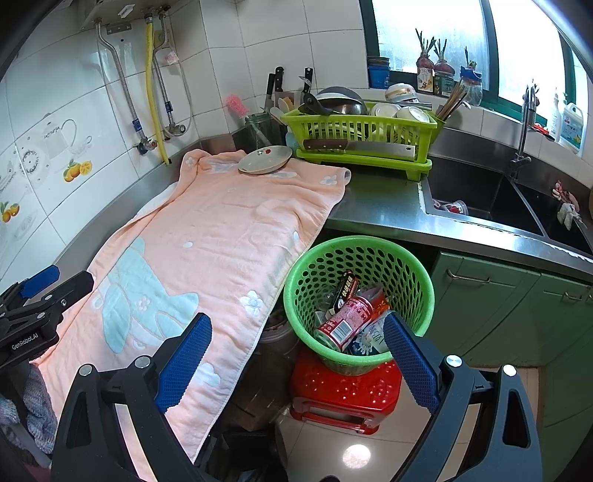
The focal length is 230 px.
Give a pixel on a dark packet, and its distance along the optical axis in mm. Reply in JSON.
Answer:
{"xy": [346, 289], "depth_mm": 474}

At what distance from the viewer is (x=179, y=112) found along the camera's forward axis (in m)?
0.649

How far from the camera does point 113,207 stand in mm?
504

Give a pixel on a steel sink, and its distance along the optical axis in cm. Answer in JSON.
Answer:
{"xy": [481, 200], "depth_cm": 68.6}

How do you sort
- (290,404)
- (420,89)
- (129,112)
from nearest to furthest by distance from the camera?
(129,112), (420,89), (290,404)

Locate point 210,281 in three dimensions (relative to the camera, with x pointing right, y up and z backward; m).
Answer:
(-0.152, -0.052, -0.386)

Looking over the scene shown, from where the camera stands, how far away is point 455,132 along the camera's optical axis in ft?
1.946

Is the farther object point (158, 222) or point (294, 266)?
point (158, 222)

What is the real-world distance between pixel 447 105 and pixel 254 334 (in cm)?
78.3

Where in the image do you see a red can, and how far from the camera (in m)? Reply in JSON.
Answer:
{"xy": [346, 322], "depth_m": 0.374}

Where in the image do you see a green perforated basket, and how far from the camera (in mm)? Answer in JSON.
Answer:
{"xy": [407, 274], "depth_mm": 421}

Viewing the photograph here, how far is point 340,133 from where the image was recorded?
0.538m

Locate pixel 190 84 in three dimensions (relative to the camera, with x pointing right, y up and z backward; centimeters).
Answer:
(-38.9, 62.3, -60.7)

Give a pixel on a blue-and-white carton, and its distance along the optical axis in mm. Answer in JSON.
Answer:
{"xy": [370, 337], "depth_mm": 369}

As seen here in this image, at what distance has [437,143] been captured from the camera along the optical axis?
0.655m

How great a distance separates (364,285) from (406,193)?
0.257 m

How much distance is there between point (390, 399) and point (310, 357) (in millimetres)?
235

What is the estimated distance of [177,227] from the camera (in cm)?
53.4

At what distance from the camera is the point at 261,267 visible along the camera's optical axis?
39.6 cm

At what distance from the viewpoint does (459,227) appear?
0.407 m

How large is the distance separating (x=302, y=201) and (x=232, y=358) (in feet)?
1.200

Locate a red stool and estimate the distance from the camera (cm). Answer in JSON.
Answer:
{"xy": [344, 392], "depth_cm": 46.5}

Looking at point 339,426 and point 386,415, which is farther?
point 339,426
